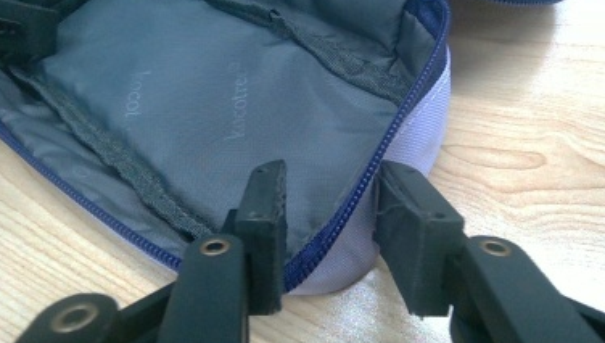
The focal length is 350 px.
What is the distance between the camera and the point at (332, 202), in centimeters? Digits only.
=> 10.7
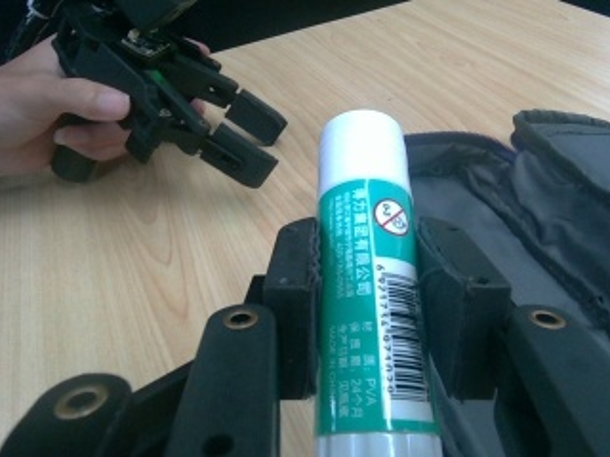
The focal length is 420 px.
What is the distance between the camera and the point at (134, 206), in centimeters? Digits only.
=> 28.0
